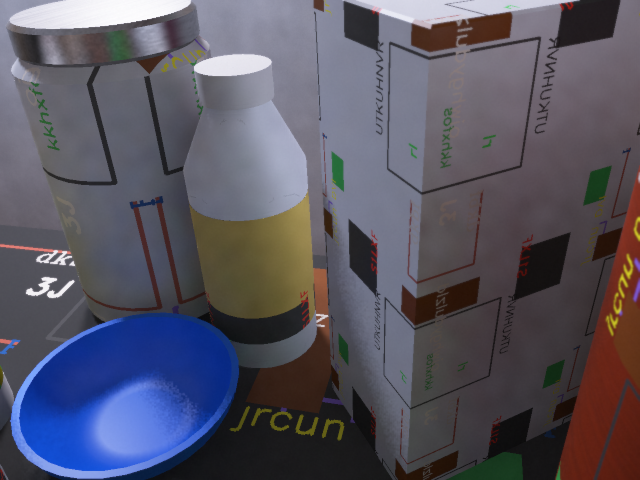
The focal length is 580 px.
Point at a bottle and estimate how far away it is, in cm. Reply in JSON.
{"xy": [251, 214], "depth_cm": 23.3}
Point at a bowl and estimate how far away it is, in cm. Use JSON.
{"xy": [126, 398], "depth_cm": 25.9}
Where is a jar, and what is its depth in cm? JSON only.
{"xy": [118, 143], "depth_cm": 24.3}
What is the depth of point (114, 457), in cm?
23.3
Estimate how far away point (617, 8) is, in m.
0.146
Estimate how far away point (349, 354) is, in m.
0.230
